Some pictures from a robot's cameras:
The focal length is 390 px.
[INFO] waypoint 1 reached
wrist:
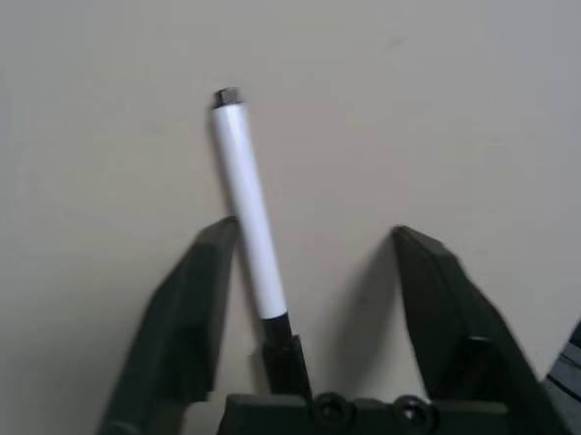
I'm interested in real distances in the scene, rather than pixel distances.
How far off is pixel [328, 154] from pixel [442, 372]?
3.0 inches.
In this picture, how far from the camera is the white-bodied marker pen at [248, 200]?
5.1 inches.
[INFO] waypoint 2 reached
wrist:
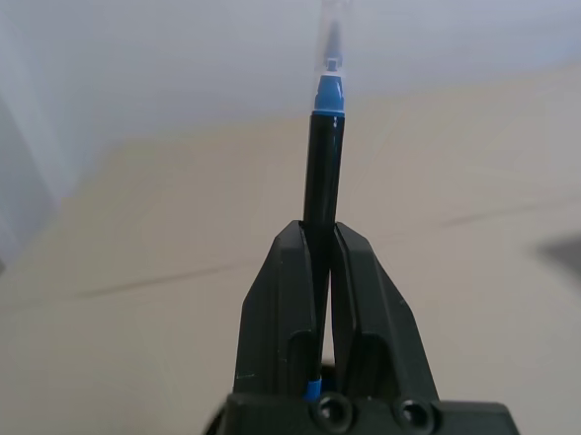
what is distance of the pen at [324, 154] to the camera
4.8 inches.
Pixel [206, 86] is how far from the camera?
34.8 inches.
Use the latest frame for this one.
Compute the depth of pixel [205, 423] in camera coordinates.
11.1 inches.
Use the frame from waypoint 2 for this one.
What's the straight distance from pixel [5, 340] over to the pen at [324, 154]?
17.1 inches.
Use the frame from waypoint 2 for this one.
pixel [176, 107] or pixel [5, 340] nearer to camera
Pixel [5, 340].
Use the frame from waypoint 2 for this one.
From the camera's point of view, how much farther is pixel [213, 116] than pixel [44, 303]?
18.3 inches.
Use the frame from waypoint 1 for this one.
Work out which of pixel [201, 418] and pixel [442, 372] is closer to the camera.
Pixel [442, 372].
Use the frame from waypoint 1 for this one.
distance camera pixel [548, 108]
5.2 inches.
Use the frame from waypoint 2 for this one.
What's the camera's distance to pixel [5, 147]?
34.1 inches.
